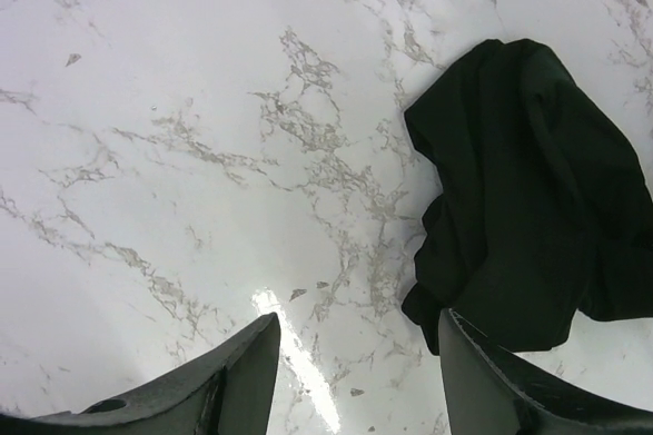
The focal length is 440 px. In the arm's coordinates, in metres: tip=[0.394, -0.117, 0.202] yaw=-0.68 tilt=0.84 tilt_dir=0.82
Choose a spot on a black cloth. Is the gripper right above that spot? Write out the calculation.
Black cloth: pixel (540, 214)
Where the gripper would land: (341, 283)
Gap right in the image ≈ 0.135 m
Gap up in the image ≈ 0.049 m
Image right, in the arm's axes = (cos(yaw), sin(yaw)) = (cos(-0.68), sin(-0.68)) = (0.778, -0.629)
Image up, in the arm's axes = (-sin(yaw), cos(yaw)) = (0.629, 0.778)
Move = gap right · image right + gap up · image up = 0.135 · (0.778, -0.629) + 0.049 · (0.629, 0.778) = (0.136, -0.047) m
New position = tip + move = (0.394, -0.117) + (0.136, -0.047) = (0.530, -0.164) m
Distance to move = √(0.136² + (-0.047)²) = 0.144 m
Lined up (within 0.02 m)? 0.144 ≥ 0.02, so no
